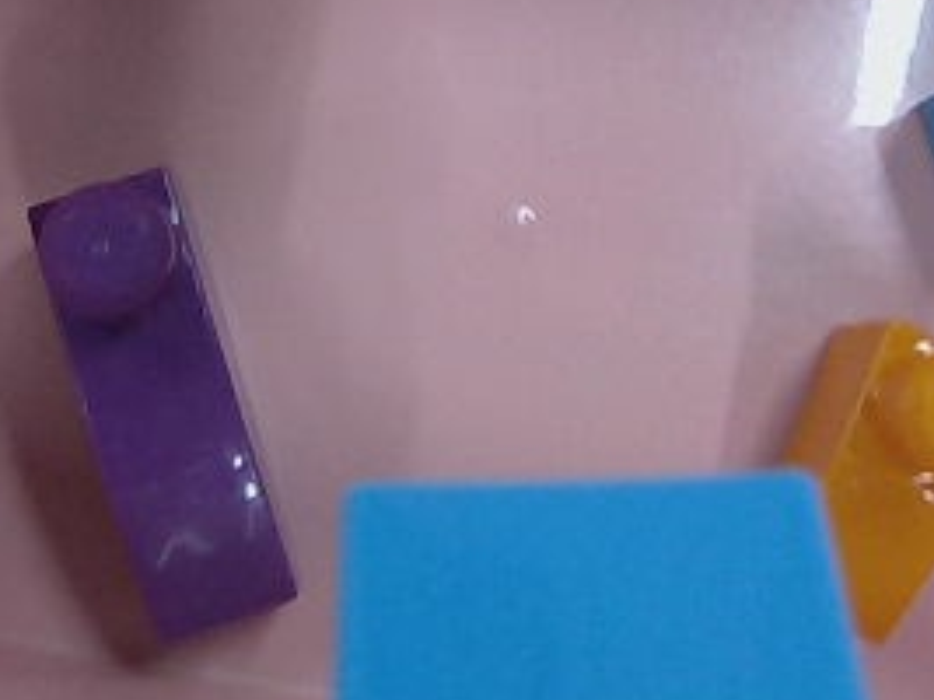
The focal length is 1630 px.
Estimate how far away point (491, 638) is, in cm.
9.9
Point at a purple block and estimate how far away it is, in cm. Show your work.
Pixel: (183, 481)
Endpoints: (92, 186), (227, 620)
Size in the image = √((227 − 92)² + (620 − 186)²) = 455 px
Actual size ≈ 9.8 cm
Depth = focal length × actual size ÷ size in the image = 1630 × 9.8 ÷ 455 = 35.1 cm
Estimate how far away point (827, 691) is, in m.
0.095
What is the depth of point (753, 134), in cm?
39.8
